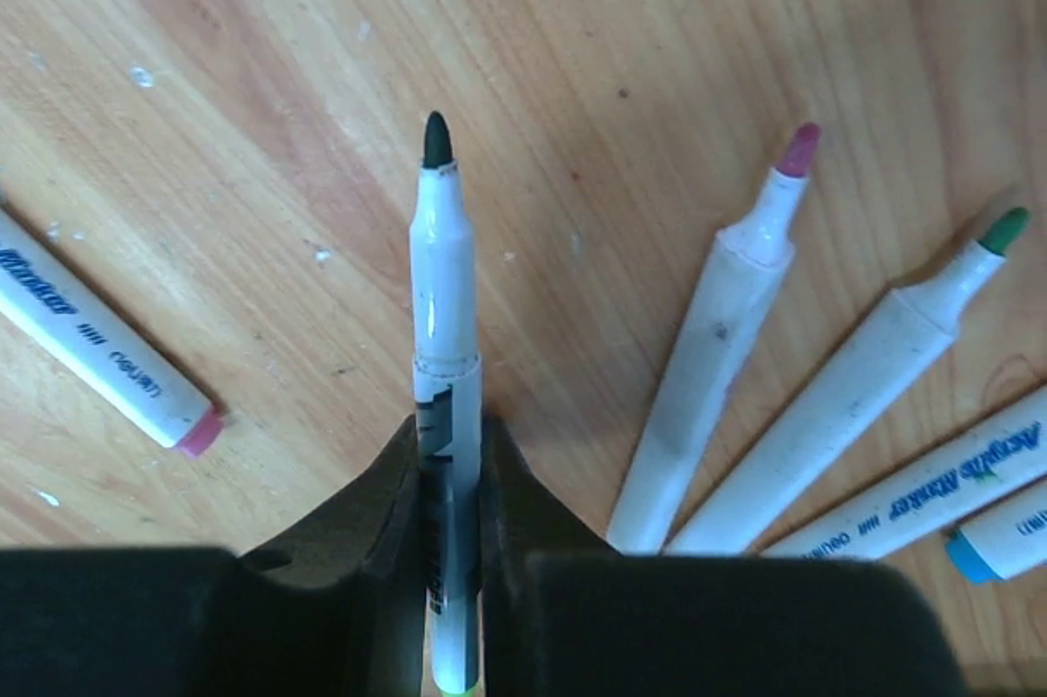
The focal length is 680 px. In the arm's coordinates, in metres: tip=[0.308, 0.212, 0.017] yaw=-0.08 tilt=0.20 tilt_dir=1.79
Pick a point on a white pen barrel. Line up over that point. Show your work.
White pen barrel: at (999, 455)
Spot straight below the gripper: (458, 434)
Error right in the picture: about 0.108 m
Error up in the picture: about 0.010 m (measured parallel to the ground, though from here the point appears below the landing spot)
Picture right, in the arm's axes = (cos(yaw), sin(yaw)) = (cos(-0.08), sin(-0.08)) = (0.997, -0.080)
Picture up, in the arm's axes = (-sin(yaw), cos(yaw)) = (0.080, 0.997)
Move = error right * picture right + error up * picture up = 0.108 * (0.997, -0.080) + 0.010 * (0.080, 0.997) = (0.108, 0.001) m
Goal = tip + move = (0.308, 0.212) + (0.108, 0.001) = (0.416, 0.213) m
Distance to move = sqrt(0.108^2 + 0.001^2) = 0.108 m
Lined up before the move (within 0.02 m)? 0.108 >= 0.02, so no
